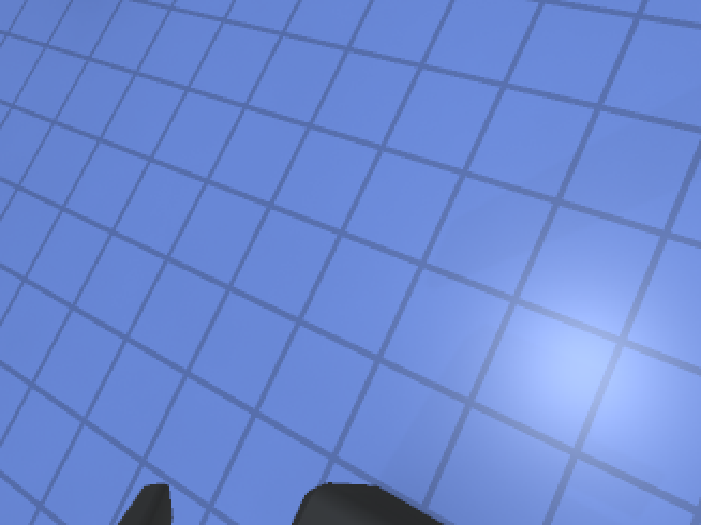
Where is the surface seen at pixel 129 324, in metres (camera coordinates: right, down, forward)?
(-0.065, 0.018, 0.223)

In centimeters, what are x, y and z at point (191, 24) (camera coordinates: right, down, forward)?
(-5.4, -8.1, 25.1)

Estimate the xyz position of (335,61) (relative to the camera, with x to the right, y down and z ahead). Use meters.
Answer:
(-0.004, -0.060, 0.218)

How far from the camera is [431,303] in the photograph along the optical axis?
181mm

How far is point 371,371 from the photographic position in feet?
0.60

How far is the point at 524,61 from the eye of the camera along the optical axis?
0.19m

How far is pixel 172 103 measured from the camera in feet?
0.80

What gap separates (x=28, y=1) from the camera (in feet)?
0.98

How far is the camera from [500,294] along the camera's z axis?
173 millimetres

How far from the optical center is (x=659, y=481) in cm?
14.6

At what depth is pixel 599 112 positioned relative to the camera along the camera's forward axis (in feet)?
0.57

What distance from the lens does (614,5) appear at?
0.597 ft
